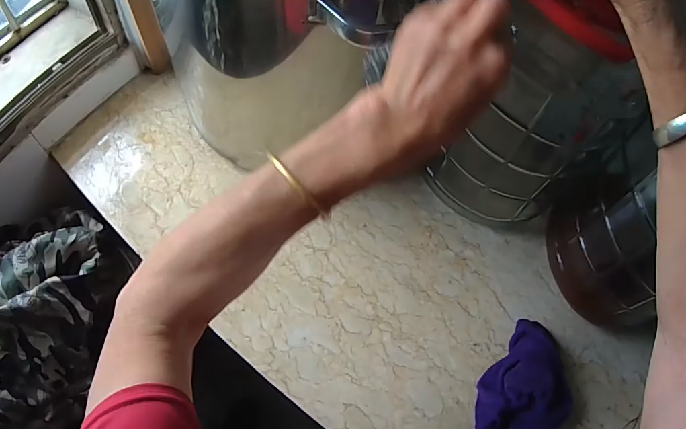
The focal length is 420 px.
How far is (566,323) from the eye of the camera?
548 mm

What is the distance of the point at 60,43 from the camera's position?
61.7 cm

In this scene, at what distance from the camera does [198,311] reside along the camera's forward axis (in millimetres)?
250

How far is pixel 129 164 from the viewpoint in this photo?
589 millimetres

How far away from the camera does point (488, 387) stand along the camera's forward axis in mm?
485

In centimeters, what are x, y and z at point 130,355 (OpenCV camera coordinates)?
(-12.5, 8.5, 21.4)

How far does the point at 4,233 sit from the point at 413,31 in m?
0.705

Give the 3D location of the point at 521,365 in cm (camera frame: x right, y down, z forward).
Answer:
(23.0, 18.5, 46.4)

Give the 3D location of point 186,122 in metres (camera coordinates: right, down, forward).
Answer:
(-0.250, -0.152, 0.629)

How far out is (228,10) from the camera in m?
0.395

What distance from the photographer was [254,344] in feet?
1.633

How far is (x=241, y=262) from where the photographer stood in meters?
0.255

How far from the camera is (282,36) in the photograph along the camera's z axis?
1.460ft
